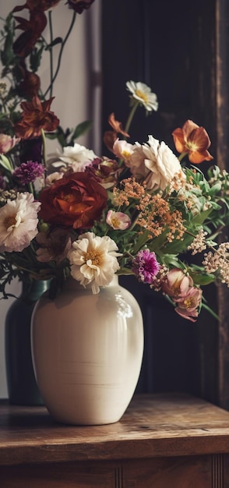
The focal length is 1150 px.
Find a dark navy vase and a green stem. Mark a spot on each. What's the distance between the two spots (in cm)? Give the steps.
Dark navy vase: at (22, 347), depth ≈ 184.4 cm
Green stem: at (61, 54), depth ≈ 194.6 cm
Difference in the image plane ≈ 48.9 cm
Depth difference = 194.6 - 184.4 = 10.2 cm
Total distance = √(difference in the image plane² + depth difference²) = √(48.9² + 10.2²) = 50.0 cm
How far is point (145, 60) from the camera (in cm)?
209.1
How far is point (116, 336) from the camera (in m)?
1.61
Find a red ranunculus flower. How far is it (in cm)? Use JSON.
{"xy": [73, 201], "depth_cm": 153.6}
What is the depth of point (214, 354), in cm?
186.6
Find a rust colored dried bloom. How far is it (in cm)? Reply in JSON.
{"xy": [29, 32], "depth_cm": 177.1}
